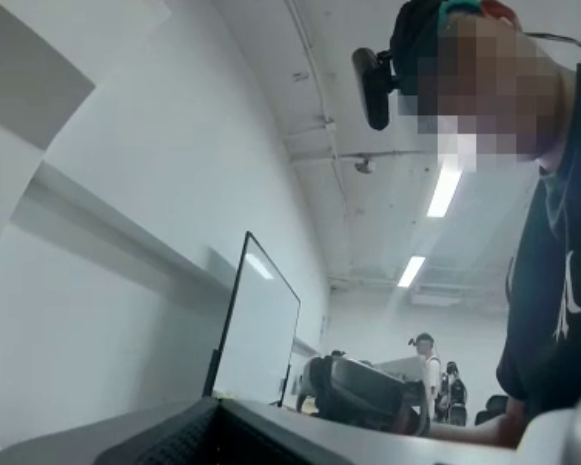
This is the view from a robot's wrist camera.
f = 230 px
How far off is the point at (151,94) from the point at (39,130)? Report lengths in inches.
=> about 20.3 inches
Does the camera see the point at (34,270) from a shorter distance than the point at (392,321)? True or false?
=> true
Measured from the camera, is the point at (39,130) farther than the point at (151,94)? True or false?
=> false
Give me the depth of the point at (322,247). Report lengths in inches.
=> about 165.3 inches
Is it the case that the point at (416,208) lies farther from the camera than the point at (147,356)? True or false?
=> true
